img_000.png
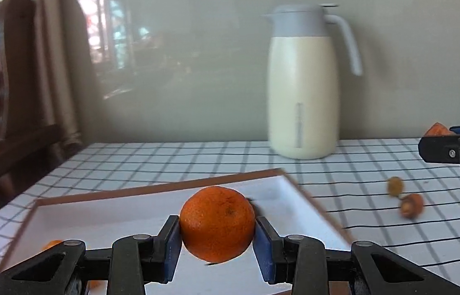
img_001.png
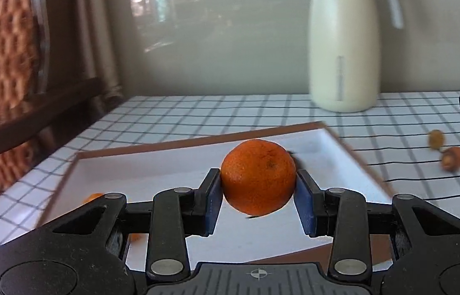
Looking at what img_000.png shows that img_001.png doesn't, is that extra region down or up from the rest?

up

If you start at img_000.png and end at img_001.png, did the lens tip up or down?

down

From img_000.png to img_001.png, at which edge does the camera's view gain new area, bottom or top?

bottom

